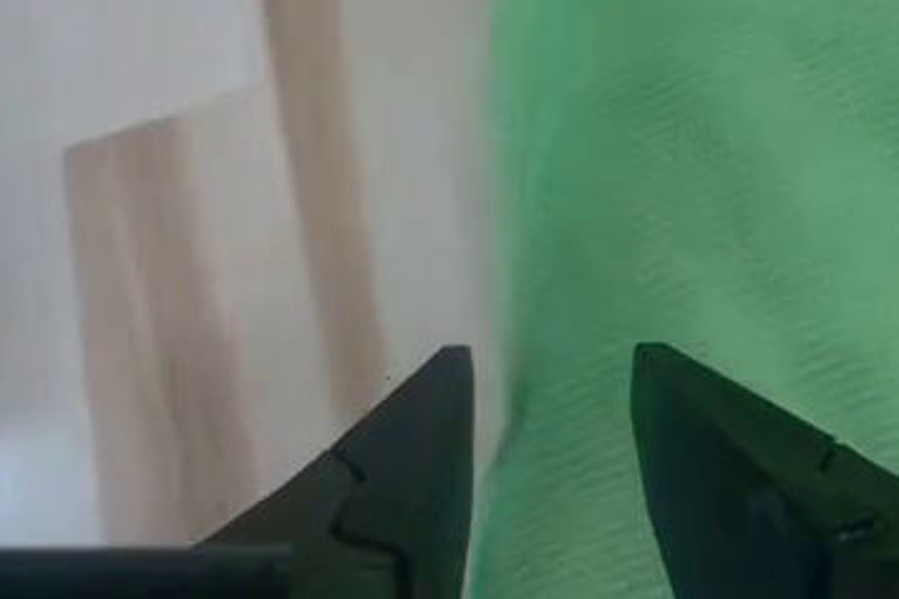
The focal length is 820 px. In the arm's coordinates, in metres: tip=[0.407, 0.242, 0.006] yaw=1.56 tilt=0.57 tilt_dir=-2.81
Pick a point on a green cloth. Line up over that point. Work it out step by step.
Green cloth: at (887, 39)
Going straight down, the gripper lands at: (562, 374)
Error right in the picture ≈ 0.048 m
Error up in the picture ≈ 0.050 m
Picture right, in the arm's axes = (cos(yaw), sin(yaw)) = (cos(1.56), sin(1.56)) = (0.011, 1.000)
Picture up, in the arm's axes = (-sin(yaw), cos(yaw)) = (-1.000, 0.011)
Move = error right × picture right + error up × picture up = 0.048 × (0.011, 1.000) + 0.050 × (-1.000, 0.011) = (-0.049, 0.049) m
Goal = tip + move = (0.407, 0.242) + (-0.049, 0.049) = (0.358, 0.291) m
Distance to move = √((-0.049)² + 0.049²) = 0.069 m
Lined up to begin with (within 0.02 m)? 0.069 ≥ 0.02, so no
